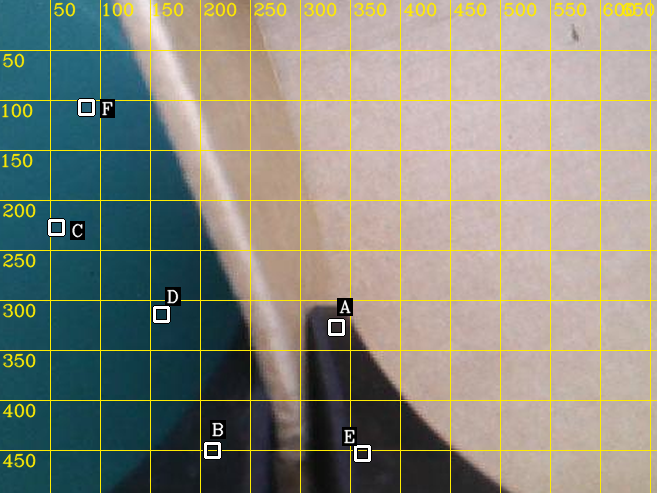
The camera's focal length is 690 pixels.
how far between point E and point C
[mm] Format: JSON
{"answer_mm": 123}
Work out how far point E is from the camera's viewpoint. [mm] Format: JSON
{"answer_mm": 78}
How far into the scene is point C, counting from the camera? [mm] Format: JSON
{"answer_mm": 173}
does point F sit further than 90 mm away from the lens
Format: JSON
{"answer": true}
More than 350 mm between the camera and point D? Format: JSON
{"answer": false}
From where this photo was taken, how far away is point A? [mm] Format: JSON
{"answer_mm": 110}
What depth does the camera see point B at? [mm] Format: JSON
{"answer_mm": 79}
